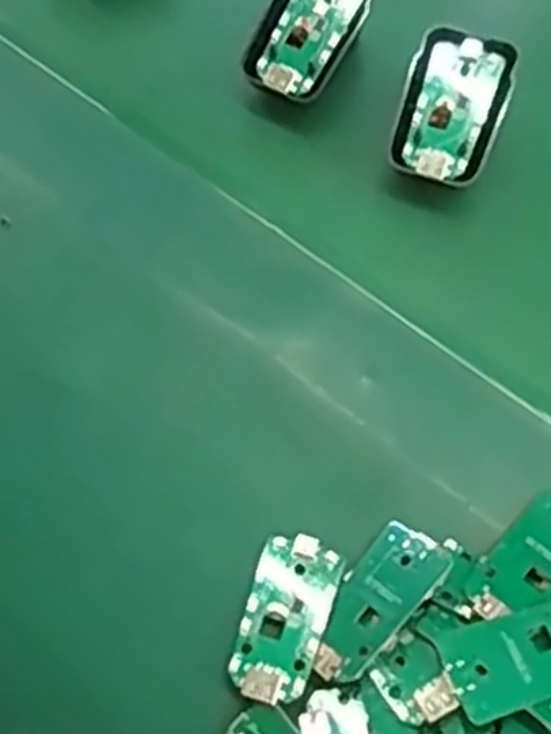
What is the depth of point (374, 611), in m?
0.357
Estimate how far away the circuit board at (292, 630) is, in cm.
36.5
